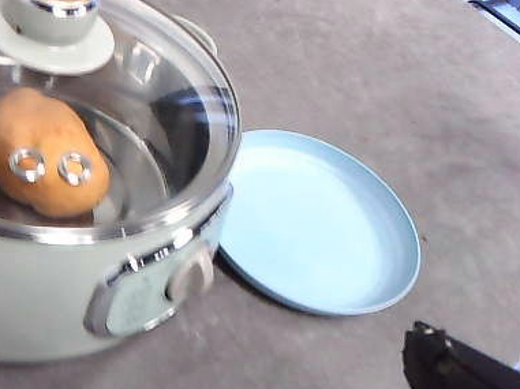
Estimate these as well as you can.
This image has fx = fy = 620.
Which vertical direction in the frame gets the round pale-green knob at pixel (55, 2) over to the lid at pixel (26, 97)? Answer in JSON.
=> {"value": "down"}
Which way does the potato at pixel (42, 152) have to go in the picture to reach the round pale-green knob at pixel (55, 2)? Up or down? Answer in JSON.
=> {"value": "up"}
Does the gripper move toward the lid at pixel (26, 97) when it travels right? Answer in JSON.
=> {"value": false}
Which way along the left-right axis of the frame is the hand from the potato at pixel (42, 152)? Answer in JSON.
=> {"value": "right"}
